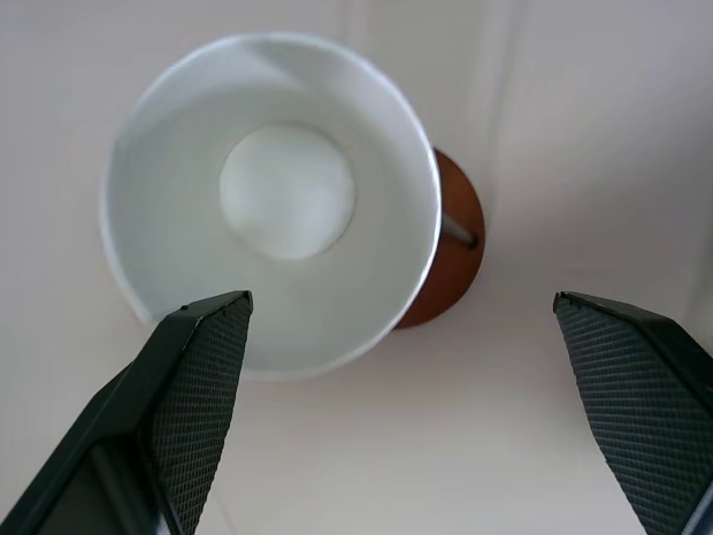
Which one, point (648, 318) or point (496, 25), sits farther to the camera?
point (496, 25)

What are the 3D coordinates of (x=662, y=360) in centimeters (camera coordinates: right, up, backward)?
(4.6, -1.4, -6.8)

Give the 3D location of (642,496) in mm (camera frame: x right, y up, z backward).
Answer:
(47, -38, -73)

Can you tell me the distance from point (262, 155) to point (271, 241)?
39mm

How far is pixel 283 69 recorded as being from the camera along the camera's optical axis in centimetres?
13.2

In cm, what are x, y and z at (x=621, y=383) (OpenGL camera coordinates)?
(4.6, -2.0, -7.8)

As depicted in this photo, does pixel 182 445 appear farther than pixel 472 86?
No

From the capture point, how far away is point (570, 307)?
0.321ft

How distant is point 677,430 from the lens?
65 millimetres

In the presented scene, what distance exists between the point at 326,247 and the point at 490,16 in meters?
0.15

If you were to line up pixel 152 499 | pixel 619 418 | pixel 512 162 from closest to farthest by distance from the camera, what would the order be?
pixel 152 499
pixel 619 418
pixel 512 162

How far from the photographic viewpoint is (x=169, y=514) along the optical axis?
61 millimetres

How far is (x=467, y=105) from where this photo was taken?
0.24m

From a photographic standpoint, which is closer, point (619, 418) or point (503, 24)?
point (619, 418)

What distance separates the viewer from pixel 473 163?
0.800ft

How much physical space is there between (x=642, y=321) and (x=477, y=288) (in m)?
0.17

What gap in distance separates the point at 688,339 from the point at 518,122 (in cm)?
18.9

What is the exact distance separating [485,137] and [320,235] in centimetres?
10.5

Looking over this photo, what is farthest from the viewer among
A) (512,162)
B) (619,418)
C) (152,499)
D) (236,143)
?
(512,162)

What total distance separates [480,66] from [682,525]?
22.7 cm

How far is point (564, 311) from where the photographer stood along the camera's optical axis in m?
0.10

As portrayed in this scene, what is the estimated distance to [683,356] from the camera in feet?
0.22

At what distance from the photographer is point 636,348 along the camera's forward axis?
2.91 inches
